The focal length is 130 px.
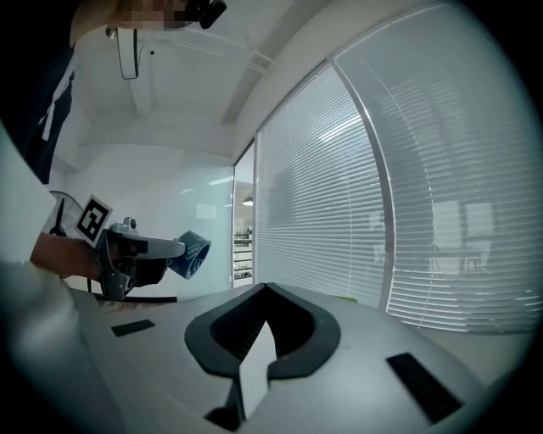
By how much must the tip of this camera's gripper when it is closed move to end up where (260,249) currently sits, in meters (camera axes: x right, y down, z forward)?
(-0.103, 0.245, 1.025)

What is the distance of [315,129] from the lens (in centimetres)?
63.8

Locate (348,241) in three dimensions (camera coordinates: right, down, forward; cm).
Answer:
(33.2, 10.7, 50.7)

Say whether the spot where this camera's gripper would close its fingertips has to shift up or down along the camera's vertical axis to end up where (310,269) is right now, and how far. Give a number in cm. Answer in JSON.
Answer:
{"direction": "down", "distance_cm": 24.6}

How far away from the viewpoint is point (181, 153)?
1411mm

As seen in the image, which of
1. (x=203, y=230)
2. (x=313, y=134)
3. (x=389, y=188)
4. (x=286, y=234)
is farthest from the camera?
(x=203, y=230)

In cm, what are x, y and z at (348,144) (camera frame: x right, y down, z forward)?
(34.5, -32.9, 48.8)

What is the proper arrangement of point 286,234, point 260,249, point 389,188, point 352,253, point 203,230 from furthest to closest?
point 203,230
point 260,249
point 286,234
point 352,253
point 389,188

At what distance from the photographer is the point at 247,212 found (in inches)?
72.71

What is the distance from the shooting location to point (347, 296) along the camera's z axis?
0.480 m

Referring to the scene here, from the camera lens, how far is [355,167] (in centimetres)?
47.2

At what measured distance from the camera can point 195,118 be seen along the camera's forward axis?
1507 millimetres

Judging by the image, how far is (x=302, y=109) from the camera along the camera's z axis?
708 millimetres

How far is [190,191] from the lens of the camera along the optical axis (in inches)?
57.06

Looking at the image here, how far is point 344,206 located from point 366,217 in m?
0.106

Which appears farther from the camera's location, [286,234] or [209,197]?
[209,197]

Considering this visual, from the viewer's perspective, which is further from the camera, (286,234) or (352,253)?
(286,234)

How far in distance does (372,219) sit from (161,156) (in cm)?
218.1

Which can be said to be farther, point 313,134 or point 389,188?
point 313,134

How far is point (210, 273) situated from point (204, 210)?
0.802 m

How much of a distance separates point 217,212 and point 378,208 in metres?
1.632

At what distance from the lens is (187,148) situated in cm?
145.4

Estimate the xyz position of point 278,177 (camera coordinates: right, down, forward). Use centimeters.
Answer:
(4.8, -29.1, 92.8)

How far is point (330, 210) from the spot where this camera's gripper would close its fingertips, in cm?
56.4

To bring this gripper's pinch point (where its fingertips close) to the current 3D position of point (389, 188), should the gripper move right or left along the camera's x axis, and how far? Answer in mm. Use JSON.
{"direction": "right", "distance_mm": 430}

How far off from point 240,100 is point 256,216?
1759mm

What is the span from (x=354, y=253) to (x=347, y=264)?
0.205ft
